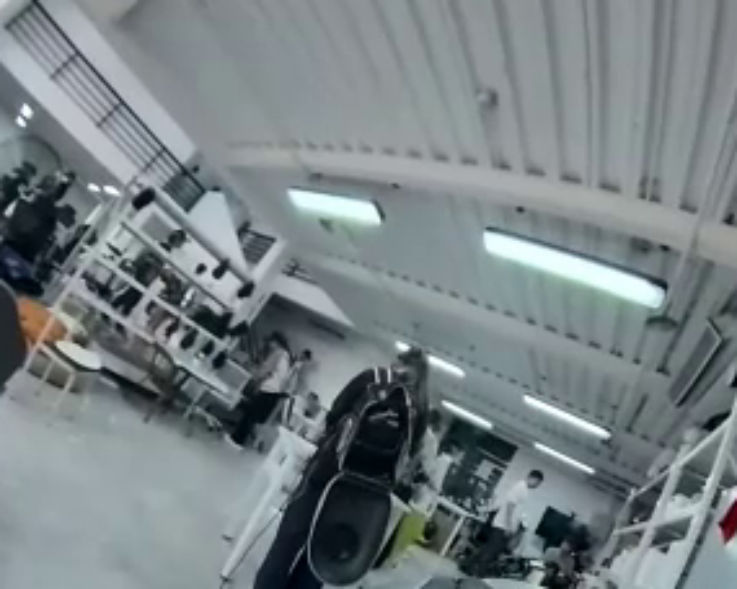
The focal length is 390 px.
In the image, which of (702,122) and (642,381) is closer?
(702,122)

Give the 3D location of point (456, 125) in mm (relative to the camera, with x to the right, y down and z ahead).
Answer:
(550, -1157, 2591)

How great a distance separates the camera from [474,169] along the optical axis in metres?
2.73

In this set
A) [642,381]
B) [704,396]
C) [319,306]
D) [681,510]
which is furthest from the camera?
[319,306]

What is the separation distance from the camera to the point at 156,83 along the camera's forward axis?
444.4cm

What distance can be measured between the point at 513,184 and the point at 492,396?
3.14m

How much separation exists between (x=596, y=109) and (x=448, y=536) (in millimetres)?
5317

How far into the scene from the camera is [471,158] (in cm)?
274.8

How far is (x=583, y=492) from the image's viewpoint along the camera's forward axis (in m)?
3.95

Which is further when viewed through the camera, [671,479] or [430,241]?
[430,241]

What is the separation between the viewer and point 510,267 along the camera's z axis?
3.49m

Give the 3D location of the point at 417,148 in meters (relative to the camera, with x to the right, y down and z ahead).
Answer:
(0.349, -1.135, 3.037)

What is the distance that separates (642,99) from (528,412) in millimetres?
3949

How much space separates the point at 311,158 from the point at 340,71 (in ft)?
3.63

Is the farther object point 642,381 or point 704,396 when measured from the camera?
point 642,381

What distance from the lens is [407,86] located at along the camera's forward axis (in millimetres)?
2589

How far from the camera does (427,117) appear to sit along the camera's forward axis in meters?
2.71

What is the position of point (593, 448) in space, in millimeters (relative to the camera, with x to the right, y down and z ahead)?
(2755, 1835, 4029)

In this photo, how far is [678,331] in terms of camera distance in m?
2.56

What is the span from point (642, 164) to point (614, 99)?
1.333 feet

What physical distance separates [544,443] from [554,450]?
16.8 cm

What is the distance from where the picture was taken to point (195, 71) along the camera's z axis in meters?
3.82

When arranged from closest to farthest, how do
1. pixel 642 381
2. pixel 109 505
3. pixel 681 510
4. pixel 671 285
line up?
1. pixel 681 510
2. pixel 109 505
3. pixel 671 285
4. pixel 642 381
